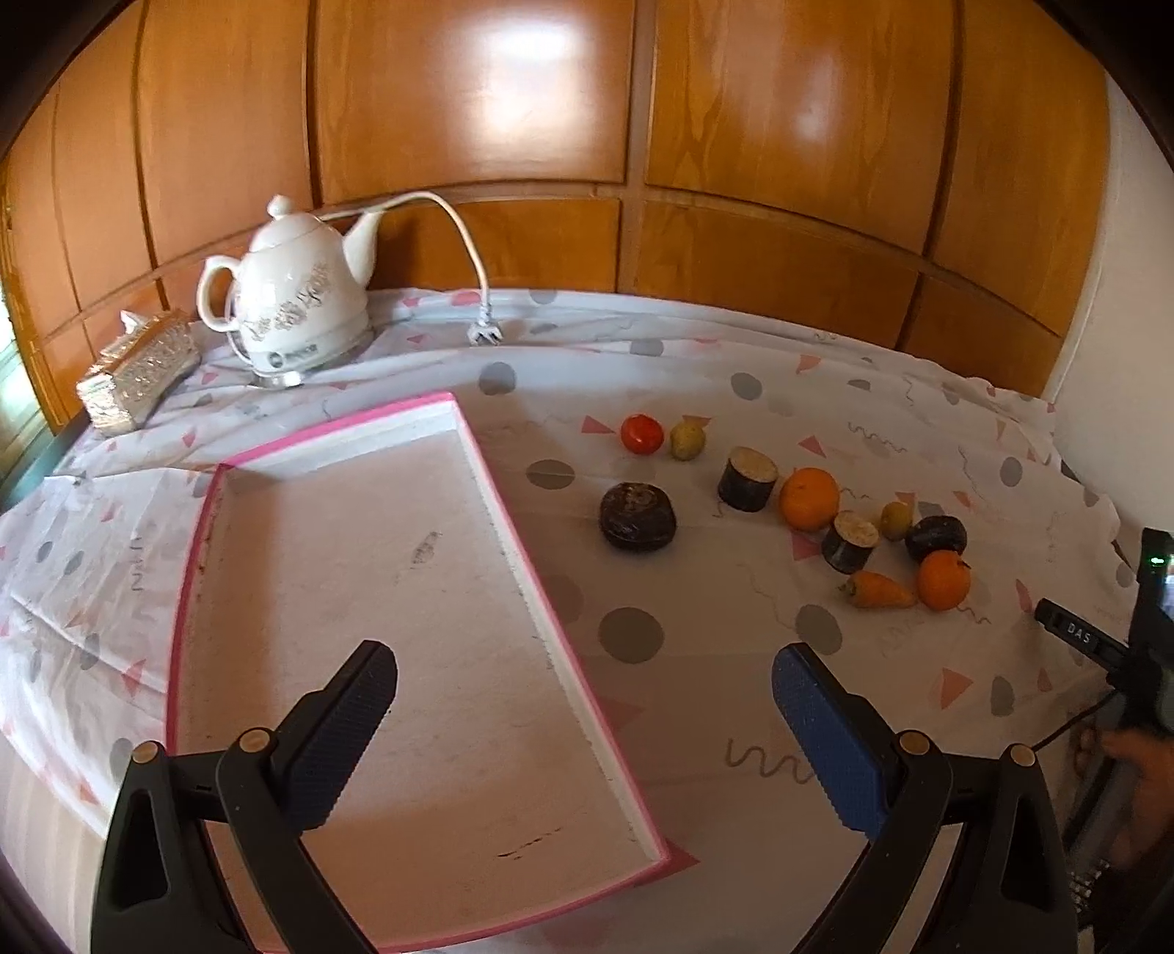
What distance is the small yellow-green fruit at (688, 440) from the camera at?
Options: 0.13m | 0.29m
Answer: 0.29m
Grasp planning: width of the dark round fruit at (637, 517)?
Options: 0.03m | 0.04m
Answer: 0.04m
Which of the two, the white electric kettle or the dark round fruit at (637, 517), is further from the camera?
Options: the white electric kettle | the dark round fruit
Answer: the white electric kettle
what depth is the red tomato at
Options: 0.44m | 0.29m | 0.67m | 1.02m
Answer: 0.29m
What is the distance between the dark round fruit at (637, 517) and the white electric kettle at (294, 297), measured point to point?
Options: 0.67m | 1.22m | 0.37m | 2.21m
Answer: 0.37m
